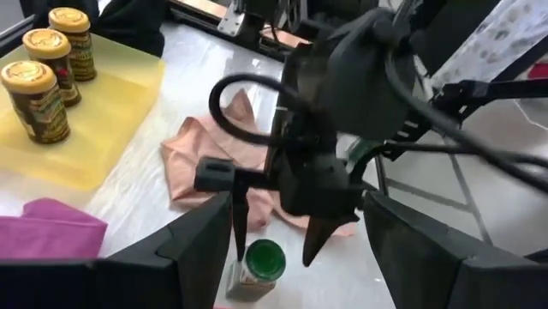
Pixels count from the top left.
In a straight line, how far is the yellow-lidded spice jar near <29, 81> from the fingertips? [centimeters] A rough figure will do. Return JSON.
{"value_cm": 38}
